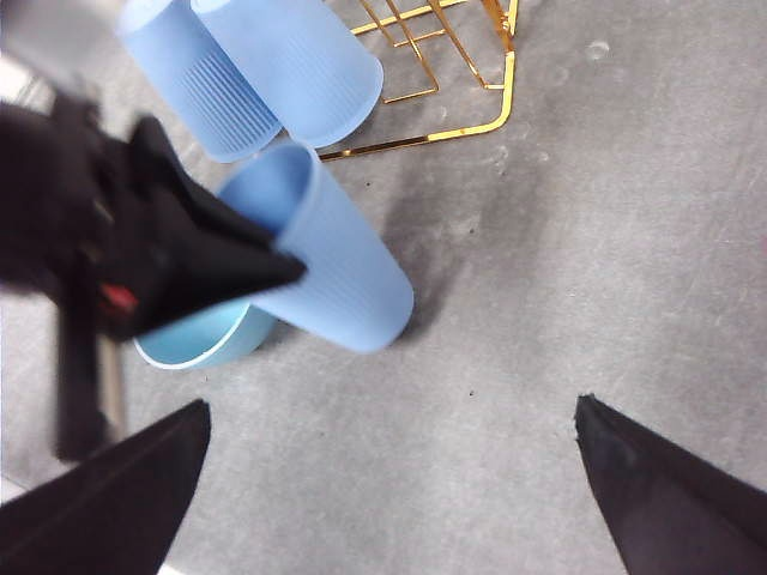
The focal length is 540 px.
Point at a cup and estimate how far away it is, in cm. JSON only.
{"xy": [352, 296], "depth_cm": 27.4}
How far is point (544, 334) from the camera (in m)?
0.295
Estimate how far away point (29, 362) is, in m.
0.529
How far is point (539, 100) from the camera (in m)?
0.353
